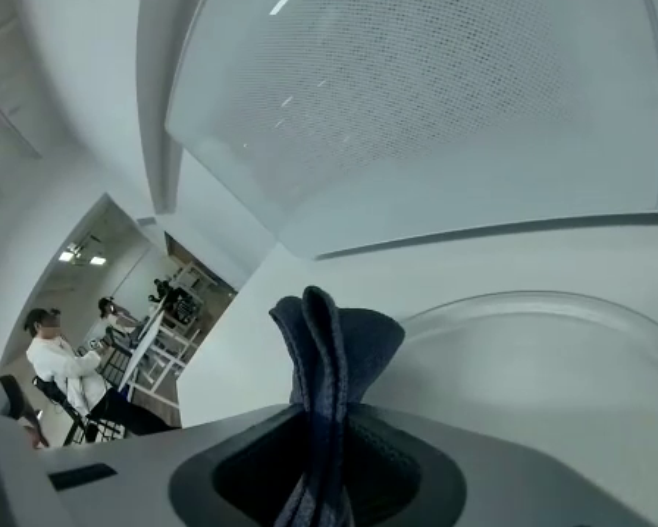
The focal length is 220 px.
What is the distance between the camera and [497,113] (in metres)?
0.087

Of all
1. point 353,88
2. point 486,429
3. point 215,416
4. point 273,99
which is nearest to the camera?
point 486,429

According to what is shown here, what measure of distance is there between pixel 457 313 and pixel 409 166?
3.96 inches

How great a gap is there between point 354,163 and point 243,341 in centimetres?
27.9

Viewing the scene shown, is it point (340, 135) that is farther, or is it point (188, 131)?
point (188, 131)

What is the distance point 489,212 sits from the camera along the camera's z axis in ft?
0.425

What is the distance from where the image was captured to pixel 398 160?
138mm

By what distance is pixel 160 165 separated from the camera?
1.278 metres

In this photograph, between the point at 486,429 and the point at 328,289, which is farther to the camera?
the point at 328,289

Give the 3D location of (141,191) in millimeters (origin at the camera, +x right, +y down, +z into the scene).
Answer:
(-1614, -676, 1575)

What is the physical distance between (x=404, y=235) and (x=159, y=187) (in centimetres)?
209.8

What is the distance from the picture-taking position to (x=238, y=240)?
1.640 m

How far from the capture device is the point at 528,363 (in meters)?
0.083

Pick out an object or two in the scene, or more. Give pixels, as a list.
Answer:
- plate (592,407)

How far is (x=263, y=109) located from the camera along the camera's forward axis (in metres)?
0.149

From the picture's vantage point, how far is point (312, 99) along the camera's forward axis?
0.426ft

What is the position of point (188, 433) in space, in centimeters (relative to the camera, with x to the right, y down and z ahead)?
(-5.0, 5.8, 5.6)

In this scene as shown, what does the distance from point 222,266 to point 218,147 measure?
8.927ft
